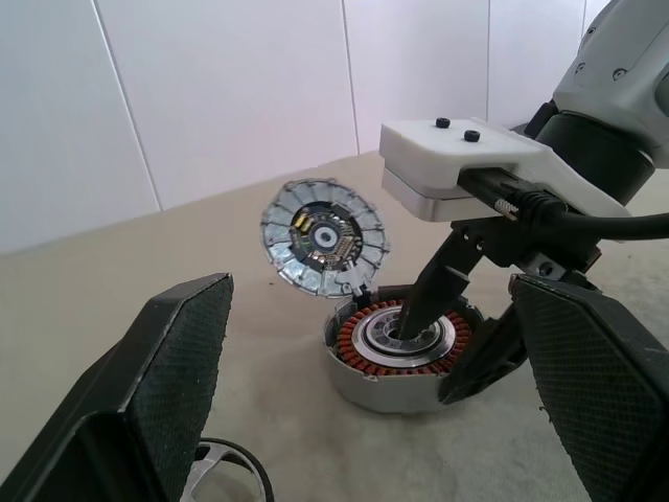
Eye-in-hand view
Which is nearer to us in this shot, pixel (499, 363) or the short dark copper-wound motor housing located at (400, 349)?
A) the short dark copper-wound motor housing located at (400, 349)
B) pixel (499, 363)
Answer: B) pixel (499, 363)
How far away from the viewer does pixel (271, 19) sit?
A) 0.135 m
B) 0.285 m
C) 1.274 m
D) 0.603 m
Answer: D) 0.603 m
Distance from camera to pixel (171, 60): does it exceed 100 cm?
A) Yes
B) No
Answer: B) No
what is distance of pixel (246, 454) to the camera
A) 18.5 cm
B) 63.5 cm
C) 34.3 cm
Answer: A) 18.5 cm
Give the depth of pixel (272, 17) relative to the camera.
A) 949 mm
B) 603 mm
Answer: B) 603 mm
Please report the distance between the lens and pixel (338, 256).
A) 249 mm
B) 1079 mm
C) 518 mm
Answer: A) 249 mm
